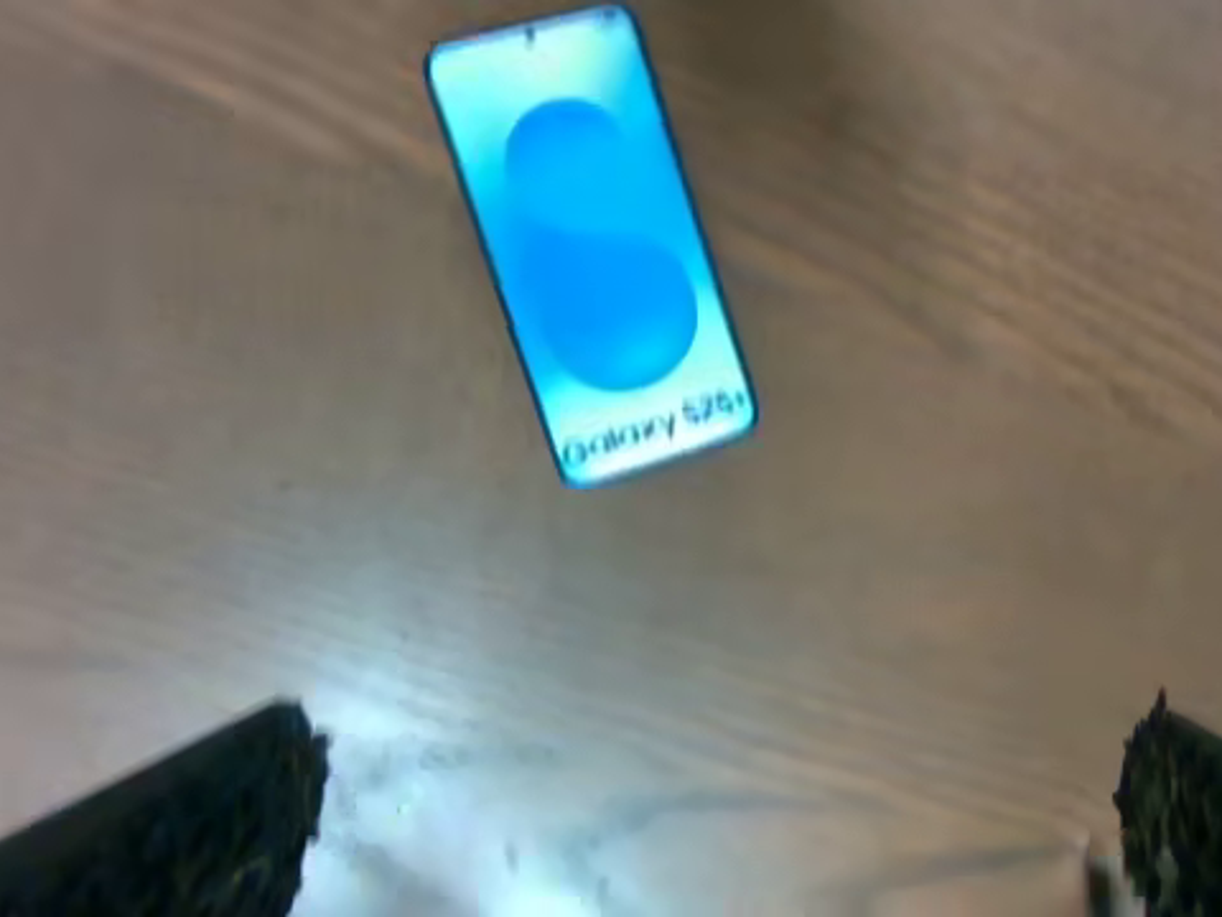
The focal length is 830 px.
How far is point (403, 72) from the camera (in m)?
0.280
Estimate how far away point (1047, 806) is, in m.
0.341
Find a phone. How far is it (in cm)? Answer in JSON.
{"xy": [546, 92], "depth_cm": 28.2}
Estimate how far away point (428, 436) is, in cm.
28.4
